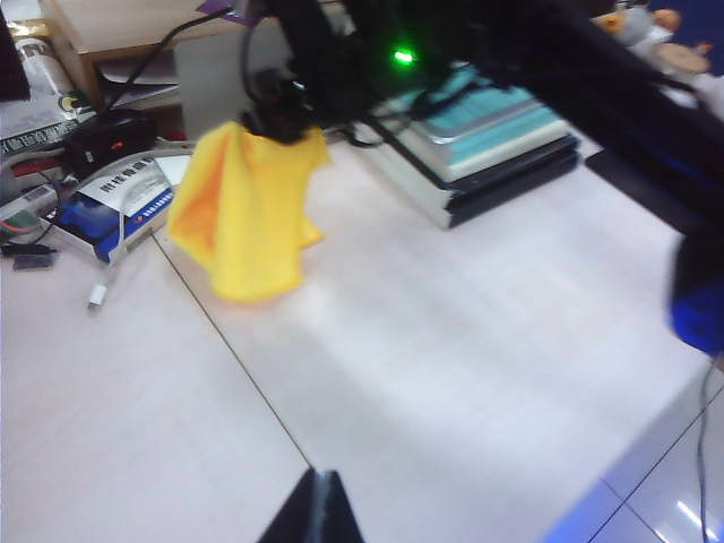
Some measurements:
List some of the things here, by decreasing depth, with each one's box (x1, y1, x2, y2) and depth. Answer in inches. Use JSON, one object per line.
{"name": "black book", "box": [364, 126, 579, 229], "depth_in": 26.5}
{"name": "black power adapter", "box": [64, 109, 156, 178], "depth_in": 24.0}
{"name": "white usb cable", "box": [88, 149, 192, 309], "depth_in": 20.8}

